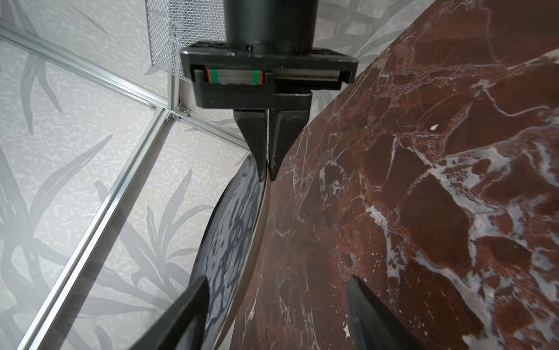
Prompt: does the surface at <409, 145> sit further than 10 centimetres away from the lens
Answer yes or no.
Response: Yes.

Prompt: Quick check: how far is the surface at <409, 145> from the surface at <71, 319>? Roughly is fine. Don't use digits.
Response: Seventy-one centimetres.

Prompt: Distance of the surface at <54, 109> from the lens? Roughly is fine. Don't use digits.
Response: Fifty-two centimetres.

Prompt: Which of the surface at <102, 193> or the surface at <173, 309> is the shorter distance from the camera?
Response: The surface at <173, 309>.

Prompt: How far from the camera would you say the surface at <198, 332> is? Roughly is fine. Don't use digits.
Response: Seven centimetres.

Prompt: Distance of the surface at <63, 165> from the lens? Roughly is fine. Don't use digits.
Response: Fifty centimetres.

